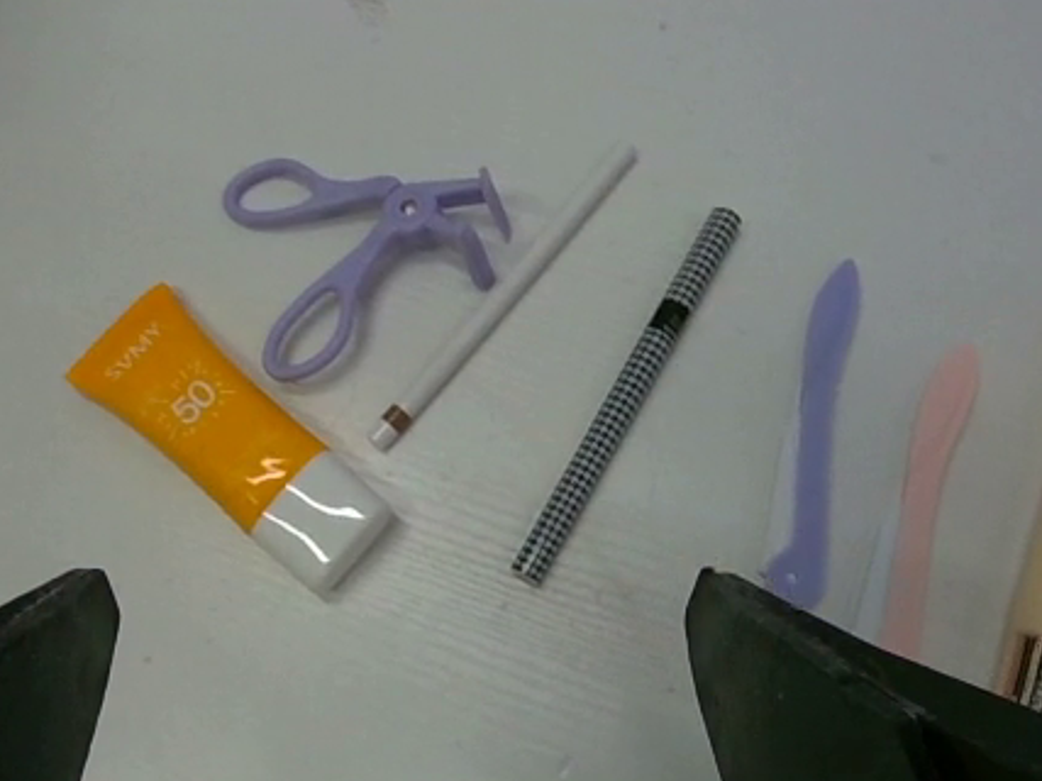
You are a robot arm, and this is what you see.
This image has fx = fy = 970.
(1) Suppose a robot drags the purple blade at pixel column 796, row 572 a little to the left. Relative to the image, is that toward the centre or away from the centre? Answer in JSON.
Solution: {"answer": "toward the centre"}
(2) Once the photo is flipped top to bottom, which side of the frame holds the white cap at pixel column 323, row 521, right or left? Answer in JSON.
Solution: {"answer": "left"}
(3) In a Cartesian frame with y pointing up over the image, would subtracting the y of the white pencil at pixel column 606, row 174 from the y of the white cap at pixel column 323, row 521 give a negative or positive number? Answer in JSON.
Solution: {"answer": "negative"}
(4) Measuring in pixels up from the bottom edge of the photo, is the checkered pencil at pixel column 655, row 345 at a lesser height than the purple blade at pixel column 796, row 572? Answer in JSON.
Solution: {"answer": "no"}
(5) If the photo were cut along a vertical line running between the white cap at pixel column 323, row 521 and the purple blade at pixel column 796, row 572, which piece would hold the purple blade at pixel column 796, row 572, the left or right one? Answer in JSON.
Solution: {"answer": "right"}
